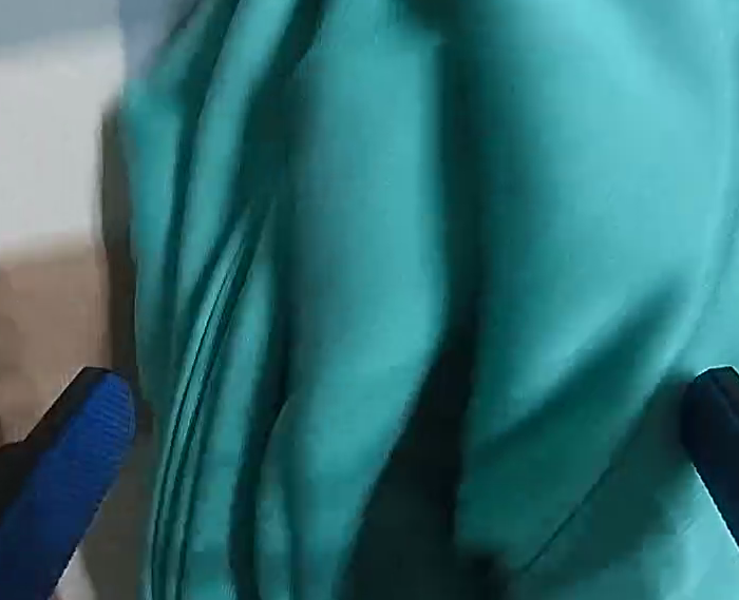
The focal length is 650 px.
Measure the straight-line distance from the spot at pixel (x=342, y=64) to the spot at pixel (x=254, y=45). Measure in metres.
0.03
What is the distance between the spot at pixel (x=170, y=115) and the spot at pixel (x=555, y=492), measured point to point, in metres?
0.13
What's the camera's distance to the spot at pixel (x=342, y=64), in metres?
0.13
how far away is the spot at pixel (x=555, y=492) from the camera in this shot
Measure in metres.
0.12
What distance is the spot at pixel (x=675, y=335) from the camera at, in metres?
0.11
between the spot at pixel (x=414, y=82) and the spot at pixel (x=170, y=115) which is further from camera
spot at pixel (x=170, y=115)
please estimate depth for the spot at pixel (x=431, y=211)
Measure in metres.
0.13
